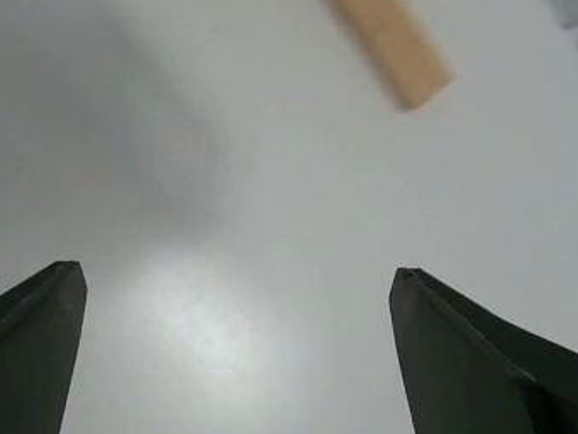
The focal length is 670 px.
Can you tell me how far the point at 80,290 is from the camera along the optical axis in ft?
0.495

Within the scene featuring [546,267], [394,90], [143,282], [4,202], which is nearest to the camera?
[4,202]

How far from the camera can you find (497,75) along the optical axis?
0.350 m

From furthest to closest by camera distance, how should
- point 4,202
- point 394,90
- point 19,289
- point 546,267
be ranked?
point 546,267 > point 394,90 > point 4,202 > point 19,289

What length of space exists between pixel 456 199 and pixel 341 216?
0.210ft

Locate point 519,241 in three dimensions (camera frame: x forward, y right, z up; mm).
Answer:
(363, 122, -13)

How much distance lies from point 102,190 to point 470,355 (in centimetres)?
22.3

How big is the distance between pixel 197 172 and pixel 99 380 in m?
0.105

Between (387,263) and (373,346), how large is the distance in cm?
4.2

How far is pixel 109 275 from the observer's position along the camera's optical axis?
0.297 m

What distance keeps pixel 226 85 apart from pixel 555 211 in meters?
0.192

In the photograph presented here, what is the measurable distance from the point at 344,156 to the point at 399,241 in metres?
0.052

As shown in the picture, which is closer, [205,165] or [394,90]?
[205,165]

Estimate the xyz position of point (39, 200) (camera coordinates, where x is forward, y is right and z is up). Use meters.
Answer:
(0.284, -0.109, 0.007)

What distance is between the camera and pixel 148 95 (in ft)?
0.967

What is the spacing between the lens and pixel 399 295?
0.482 feet

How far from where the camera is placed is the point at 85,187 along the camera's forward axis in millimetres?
290

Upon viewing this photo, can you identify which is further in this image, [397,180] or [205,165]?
[397,180]

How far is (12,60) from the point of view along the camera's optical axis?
27.5 cm

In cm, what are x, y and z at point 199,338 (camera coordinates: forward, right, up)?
(31.3, -4.2, -5.6)

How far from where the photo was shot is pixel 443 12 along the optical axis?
33.7cm

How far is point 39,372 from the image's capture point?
0.389 feet
